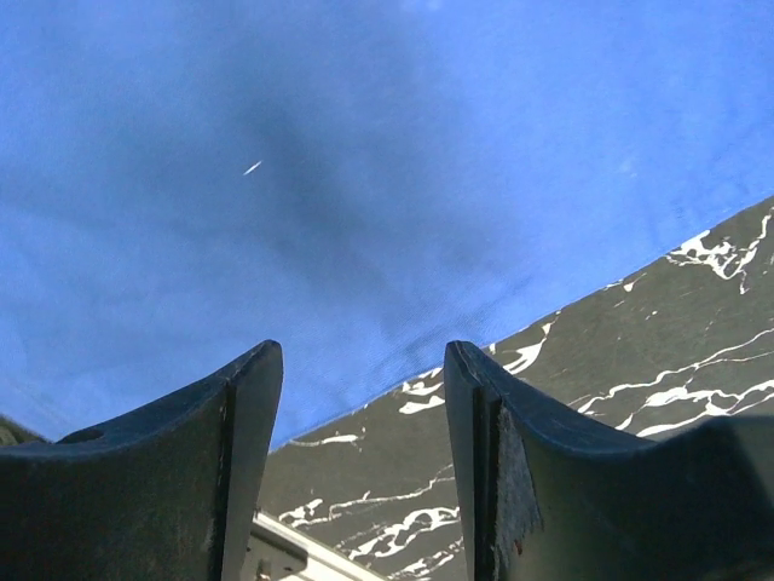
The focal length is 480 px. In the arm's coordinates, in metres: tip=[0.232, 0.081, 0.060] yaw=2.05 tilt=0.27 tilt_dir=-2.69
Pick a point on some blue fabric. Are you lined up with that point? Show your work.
Blue fabric: pixel (477, 162)
Going straight down, the gripper lands at: (363, 272)
Gap right in the image ≈ 0.039 m
Gap up in the image ≈ 0.045 m
Image right, in the arm's axes = (cos(yaw), sin(yaw)) = (cos(2.05), sin(2.05)) = (-0.461, 0.887)
Image up, in the arm's axes = (-sin(yaw), cos(yaw)) = (-0.887, -0.461)
Move = gap right × image right + gap up × image up = 0.039 × (-0.461, 0.887) + 0.045 × (-0.887, -0.461) = (-0.058, 0.014) m
Goal = tip + move = (0.232, 0.081) + (-0.058, 0.014) = (0.174, 0.095) m
Length of the move = √((-0.058)² + 0.014²) = 0.060 m
Lined up (within 0.02 m)? 0.060 ≥ 0.02, so no
